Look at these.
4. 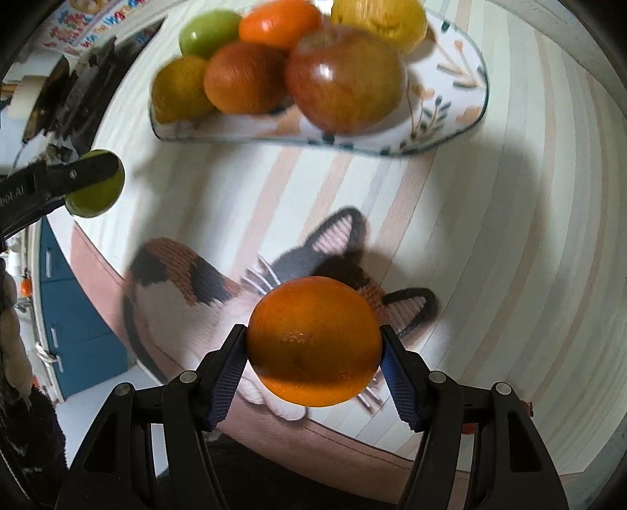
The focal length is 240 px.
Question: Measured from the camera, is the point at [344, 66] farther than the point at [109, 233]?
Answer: nope

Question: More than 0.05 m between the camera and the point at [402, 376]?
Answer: yep

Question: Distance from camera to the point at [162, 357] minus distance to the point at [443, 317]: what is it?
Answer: The point at [162, 357] is 0.07 m farther back.

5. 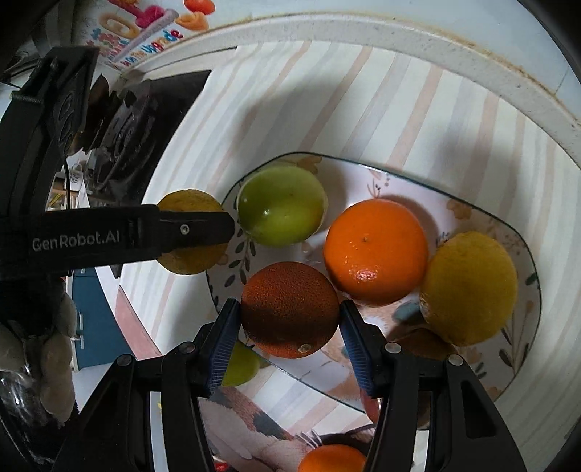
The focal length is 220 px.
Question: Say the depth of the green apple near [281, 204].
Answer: I'd say 0.13 m.

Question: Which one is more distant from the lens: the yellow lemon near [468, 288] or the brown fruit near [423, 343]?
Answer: The farther one is the brown fruit.

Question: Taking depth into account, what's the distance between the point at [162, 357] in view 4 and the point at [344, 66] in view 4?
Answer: 0.27 m or so.

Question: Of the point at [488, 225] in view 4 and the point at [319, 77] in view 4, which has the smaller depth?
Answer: The point at [319, 77] in view 4 is the nearer one.

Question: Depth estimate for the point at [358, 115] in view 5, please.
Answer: The depth is 0.17 m.

